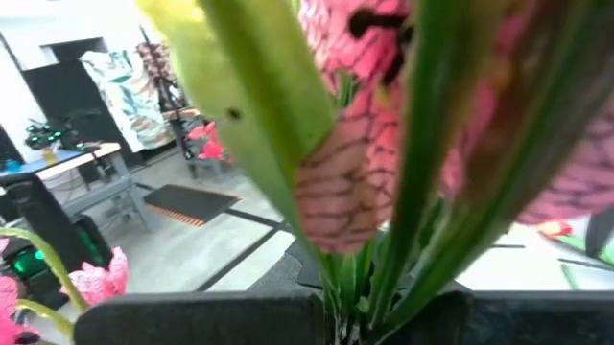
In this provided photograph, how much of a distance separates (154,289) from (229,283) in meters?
0.57

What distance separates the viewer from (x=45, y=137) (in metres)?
2.93

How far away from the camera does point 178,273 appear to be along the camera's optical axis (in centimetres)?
224.1

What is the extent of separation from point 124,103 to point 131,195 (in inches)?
67.73

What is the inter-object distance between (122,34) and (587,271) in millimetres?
4779

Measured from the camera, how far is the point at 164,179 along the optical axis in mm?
4292

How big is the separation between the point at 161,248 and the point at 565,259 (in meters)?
2.78

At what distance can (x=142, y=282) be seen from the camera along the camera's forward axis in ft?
7.38

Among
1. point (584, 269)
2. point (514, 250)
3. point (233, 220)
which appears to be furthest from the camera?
point (233, 220)

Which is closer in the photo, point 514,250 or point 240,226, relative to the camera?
point 514,250

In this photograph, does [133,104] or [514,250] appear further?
[133,104]

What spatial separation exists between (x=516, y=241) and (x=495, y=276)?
3.65 inches

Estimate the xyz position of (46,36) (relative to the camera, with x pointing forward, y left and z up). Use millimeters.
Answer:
(3271, 2803, 1479)

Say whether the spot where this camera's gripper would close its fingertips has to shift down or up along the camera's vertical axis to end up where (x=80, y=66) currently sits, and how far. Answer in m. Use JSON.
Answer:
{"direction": "up", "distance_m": 1.244}

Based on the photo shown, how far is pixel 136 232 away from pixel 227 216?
0.96m

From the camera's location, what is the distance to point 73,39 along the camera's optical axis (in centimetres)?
345.9

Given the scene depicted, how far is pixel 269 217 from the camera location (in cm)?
269.8

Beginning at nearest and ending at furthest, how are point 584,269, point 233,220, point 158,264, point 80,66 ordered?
point 584,269 < point 158,264 < point 233,220 < point 80,66

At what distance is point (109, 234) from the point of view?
3096mm

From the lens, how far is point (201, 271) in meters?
2.20

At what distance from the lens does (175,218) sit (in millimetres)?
3134

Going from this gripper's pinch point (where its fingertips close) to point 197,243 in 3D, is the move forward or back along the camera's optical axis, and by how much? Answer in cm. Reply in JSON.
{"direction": "forward", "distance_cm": 245.9}

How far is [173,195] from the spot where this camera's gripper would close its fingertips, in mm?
4021

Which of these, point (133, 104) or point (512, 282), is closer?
point (512, 282)

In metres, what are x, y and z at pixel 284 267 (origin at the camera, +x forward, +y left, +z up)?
(0.074, 0.006, -0.022)

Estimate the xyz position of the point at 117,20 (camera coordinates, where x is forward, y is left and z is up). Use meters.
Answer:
(3.791, 2.375, 1.917)

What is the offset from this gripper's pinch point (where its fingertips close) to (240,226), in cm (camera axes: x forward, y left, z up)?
(256.1, 60.8, -41.9)
